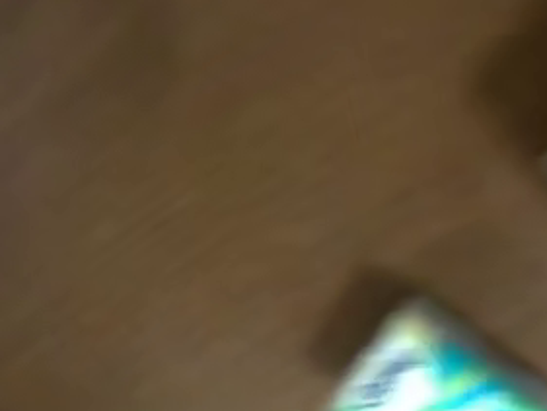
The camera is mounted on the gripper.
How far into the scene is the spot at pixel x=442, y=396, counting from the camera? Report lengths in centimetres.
Roughly 21.9 centimetres.
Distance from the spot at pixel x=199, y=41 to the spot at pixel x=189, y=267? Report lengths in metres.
Roughly 0.097 metres.
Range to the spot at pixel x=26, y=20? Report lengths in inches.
Roughly 11.6 inches.
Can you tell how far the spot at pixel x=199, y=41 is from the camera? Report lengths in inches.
Roughly 10.6 inches.
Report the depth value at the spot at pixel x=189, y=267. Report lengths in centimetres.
Roughly 28.4 centimetres.
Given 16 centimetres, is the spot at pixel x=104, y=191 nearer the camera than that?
No.
